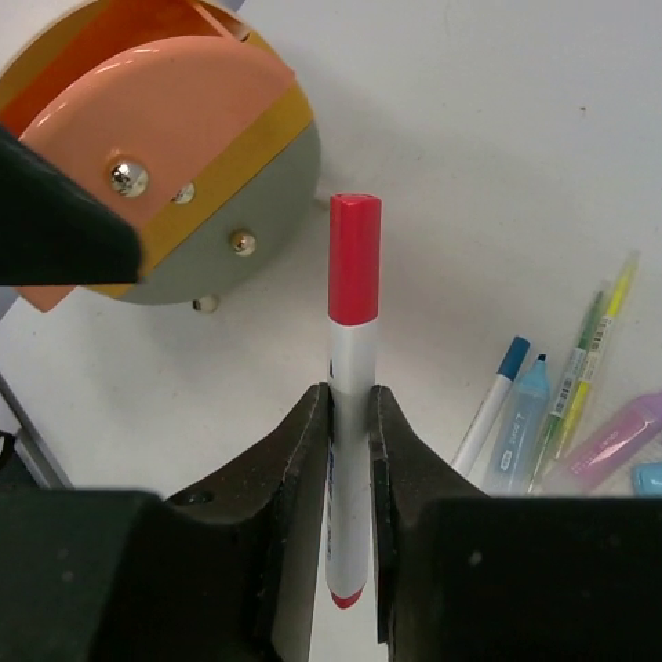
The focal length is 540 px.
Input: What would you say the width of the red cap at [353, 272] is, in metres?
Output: 0.012 metres
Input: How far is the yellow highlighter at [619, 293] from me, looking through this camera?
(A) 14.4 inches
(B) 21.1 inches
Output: (A) 14.4 inches
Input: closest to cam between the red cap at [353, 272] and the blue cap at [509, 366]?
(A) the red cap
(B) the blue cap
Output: (A) the red cap
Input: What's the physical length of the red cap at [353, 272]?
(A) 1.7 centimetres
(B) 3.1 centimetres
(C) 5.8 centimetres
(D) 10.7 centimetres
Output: (B) 3.1 centimetres
